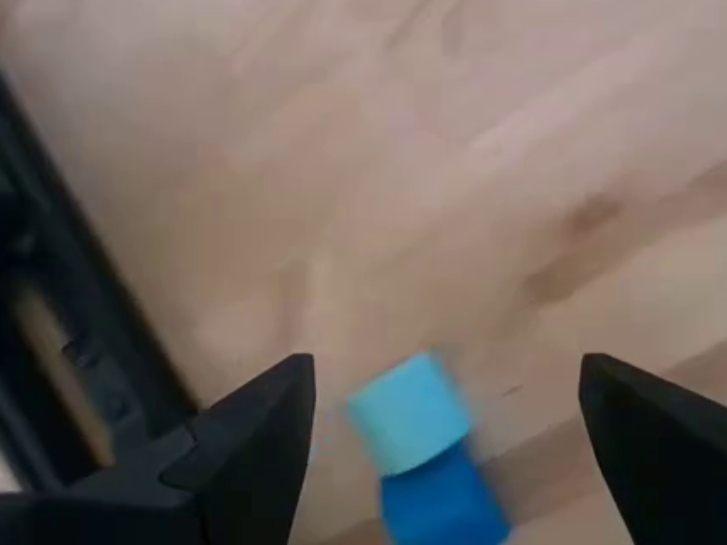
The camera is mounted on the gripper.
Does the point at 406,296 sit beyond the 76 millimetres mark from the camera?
yes
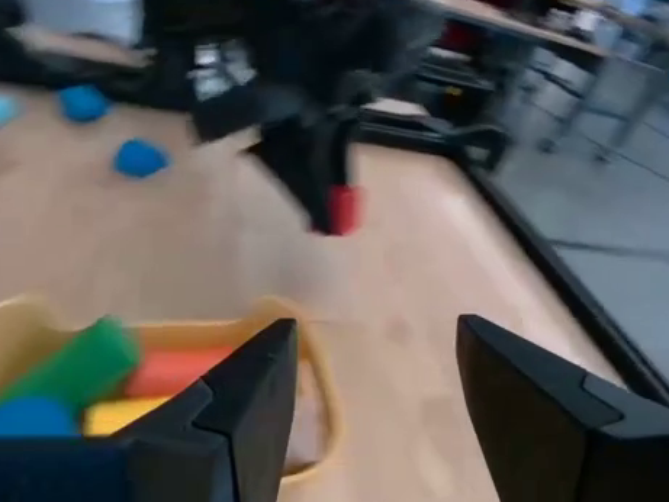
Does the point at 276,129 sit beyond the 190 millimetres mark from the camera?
yes
